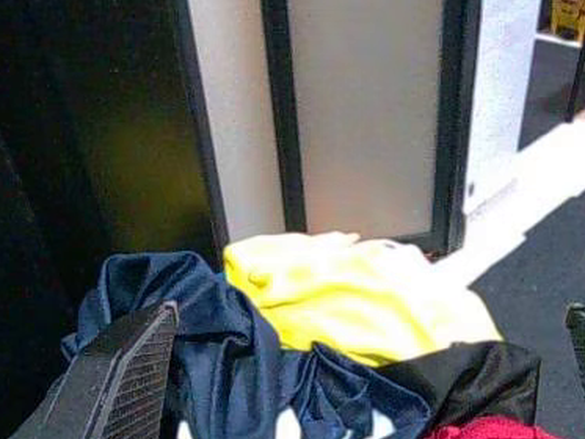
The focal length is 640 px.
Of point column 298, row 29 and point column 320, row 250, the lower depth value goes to point column 320, row 250.
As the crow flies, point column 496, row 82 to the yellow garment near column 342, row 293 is 91 centimetres.
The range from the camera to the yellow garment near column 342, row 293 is 44 centimetres.
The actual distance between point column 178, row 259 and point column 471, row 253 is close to 102 centimetres.
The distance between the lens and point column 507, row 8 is 115 centimetres.
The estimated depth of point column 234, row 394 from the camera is 39 centimetres.
